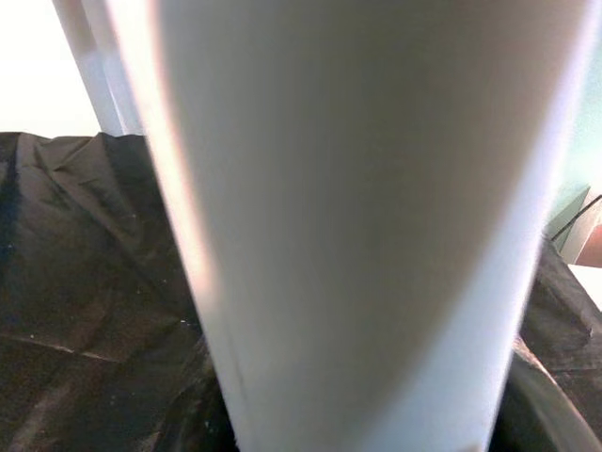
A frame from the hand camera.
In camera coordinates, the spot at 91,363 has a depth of 26.2cm.
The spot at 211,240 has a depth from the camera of 5.6cm.
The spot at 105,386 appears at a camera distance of 24.9cm.
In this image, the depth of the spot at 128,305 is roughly 30.6cm.
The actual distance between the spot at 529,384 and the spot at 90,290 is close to 32.9cm.
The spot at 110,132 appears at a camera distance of 57.8cm.
